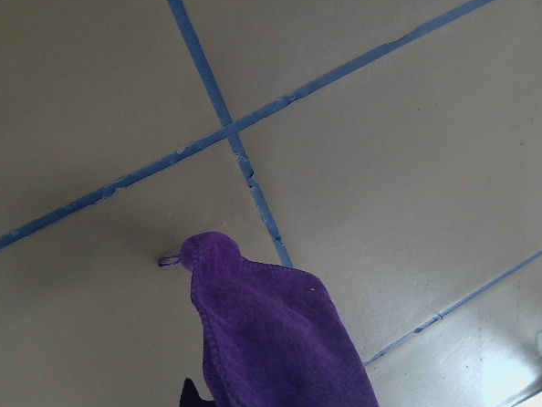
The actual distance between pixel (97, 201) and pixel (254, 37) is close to 18 cm.
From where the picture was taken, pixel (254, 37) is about 33 cm away.
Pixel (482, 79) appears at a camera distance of 45 cm.
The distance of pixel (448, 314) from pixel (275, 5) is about 49 cm.
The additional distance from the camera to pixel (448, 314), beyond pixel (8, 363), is 24 cm.
